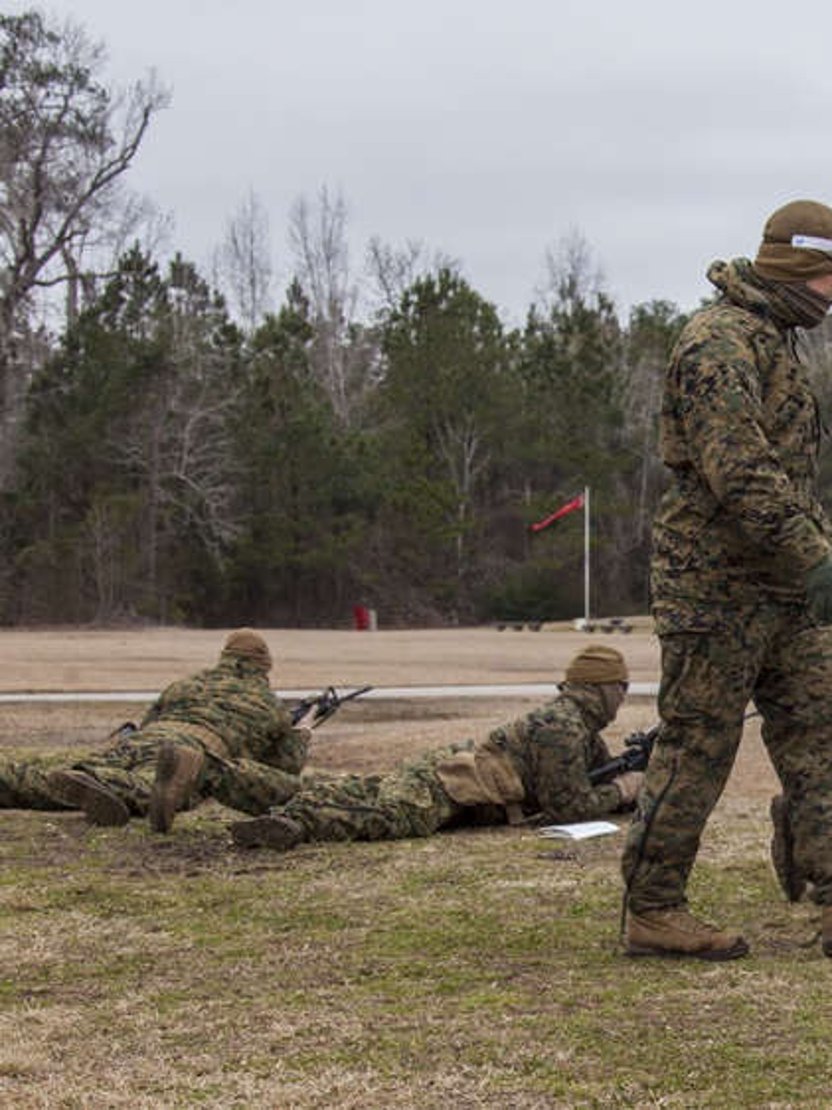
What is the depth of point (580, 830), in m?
7.906
